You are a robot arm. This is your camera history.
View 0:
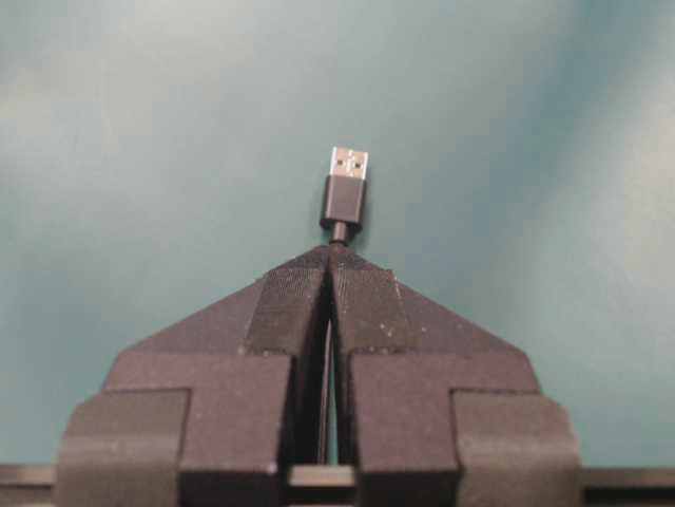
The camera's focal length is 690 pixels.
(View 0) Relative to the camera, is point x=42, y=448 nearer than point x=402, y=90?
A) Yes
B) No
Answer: A
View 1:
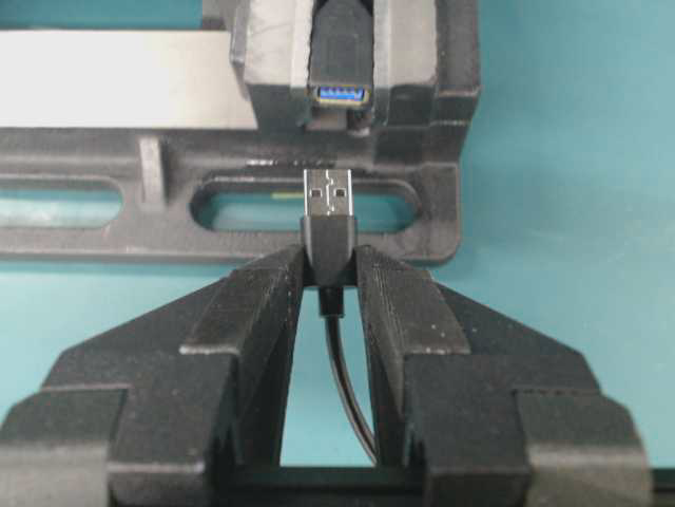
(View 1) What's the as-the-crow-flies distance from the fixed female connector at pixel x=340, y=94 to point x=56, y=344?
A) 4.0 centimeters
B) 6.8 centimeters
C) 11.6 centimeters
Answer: C
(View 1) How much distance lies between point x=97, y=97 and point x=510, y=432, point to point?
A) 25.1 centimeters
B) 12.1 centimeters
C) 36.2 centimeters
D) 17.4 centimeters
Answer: D
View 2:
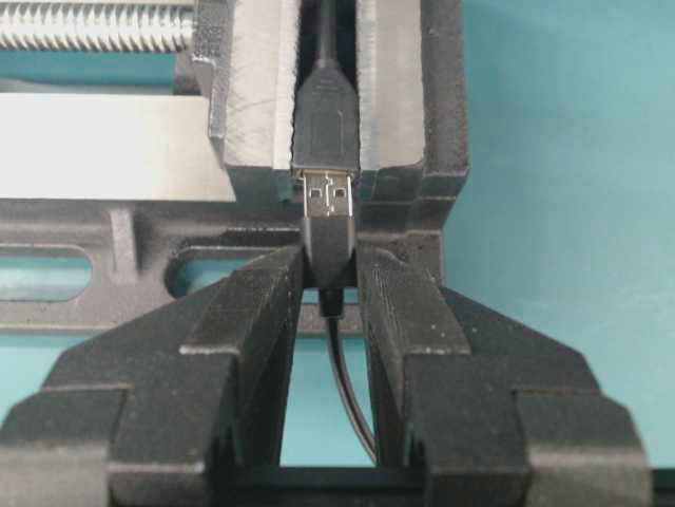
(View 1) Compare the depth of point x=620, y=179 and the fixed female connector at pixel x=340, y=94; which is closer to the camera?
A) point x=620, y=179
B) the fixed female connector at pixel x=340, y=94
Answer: B
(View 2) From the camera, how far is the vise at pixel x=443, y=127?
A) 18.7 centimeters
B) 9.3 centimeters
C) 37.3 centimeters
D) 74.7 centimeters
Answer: A
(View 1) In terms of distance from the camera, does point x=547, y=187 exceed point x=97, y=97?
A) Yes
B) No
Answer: A
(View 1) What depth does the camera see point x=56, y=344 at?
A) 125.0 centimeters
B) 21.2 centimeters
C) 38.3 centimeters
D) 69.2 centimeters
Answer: B
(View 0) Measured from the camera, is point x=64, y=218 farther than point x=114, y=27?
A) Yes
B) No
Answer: B
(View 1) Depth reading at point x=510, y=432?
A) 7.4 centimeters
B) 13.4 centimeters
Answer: A
